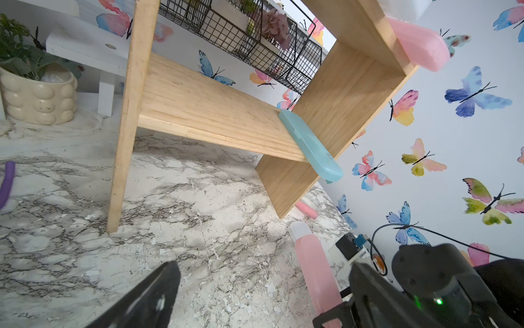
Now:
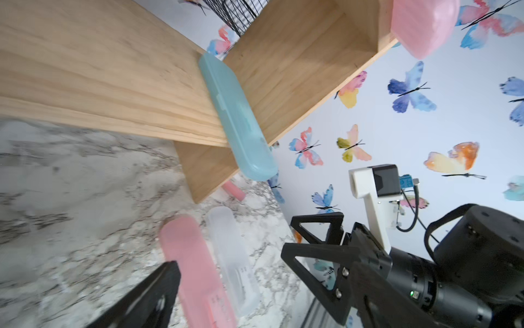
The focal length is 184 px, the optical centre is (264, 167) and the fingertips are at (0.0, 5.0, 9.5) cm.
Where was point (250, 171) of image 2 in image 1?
[325, 172]
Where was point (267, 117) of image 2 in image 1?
[328, 140]
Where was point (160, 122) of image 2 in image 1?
[271, 145]
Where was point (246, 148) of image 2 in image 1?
[318, 158]
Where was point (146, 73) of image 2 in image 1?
[259, 125]
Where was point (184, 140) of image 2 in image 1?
[281, 156]
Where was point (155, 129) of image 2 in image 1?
[270, 149]
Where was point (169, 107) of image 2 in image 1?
[272, 139]
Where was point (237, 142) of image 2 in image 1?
[312, 155]
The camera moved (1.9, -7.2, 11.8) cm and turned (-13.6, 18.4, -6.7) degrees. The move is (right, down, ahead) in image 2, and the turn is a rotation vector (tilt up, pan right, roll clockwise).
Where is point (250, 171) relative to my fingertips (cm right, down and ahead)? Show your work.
Match in image 1: (325, 172)
Lens distortion: small
Without the rotation = (325, 172) rotated by (13.6, -18.4, 6.7) degrees = (266, 132)
Parallax in y = 132 - 171 = -39 px
Pixels from centre = 132 - 167 = -35 px
Depth = (focal length * move down - pixels from centre * move ahead) / parallax = (184 * (-7.2) - (-35) * 11.8) / (-39) = (-1324.8 - (-413)) / (-39) = -911.8 / (-39) = 23.4 cm
Right of the camera = (x - centre x) * depth / focal length = (250 - 264) * 23.4 / 184 = -1.8 cm
Down from the camera = (y - centre y) * depth / focal length = (171 - 167) * 23.4 / 184 = 0.5 cm
Offset = (right, down, depth) - fingertips = (-1.8, 0.5, 23.4) - (0.0, 5.0, 9.5) = (-1.8, -4.5, 13.9) cm
If I closed now, would that point be between the fingertips? no
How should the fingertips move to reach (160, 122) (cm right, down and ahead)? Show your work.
Match in image 1: (271, 145)
Lens distortion: small
Without the rotation = (271, 145) rotated by (13.6, -18.4, 6.7) degrees = (215, 94)
Parallax in x = 215 - 160 = 55 px
Pixels from centre = 215 - 264 = -49 px
Depth = (focal length * move right - pixels from centre * move ahead) / parallax = (184 * 1.9 - (-49) * 11.8) / 55 = (349.6 - (-578.2)) / 55 = 927.8 / 55 = 16.9 cm
Right of the camera ~ -9.5 cm
Down from the camera ~ -3.9 cm
Offset = (right, down, depth) - fingertips = (-9.5, -3.9, 16.9) - (0.0, 5.0, 9.5) = (-9.5, -8.9, 7.4) cm
If I closed now, would that point be between the fingertips? no
